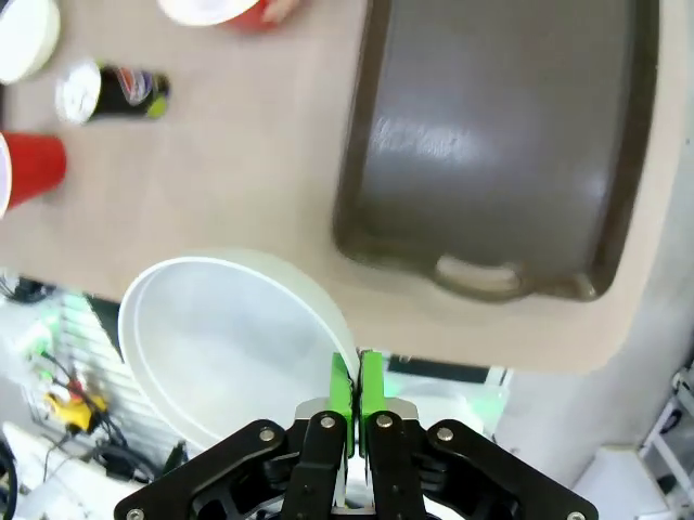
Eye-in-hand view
Judge whether point (x=89, y=86) lies more than 10 centimetres away from the camera. (Y/N) Y.
Judge whether point (x=395, y=25) lies more than 20 centimetres away from the camera. (Y/N) Y.
Judge whether point (x=259, y=332) lies more than 39 centimetres away from the camera. (Y/N) N.
Judge whether point (x=150, y=89) lies more than 10 centimetres away from the camera. (Y/N) Y.
Judge whether point (x=401, y=499) lies more than 5 centimetres away from the camera. (Y/N) Y.
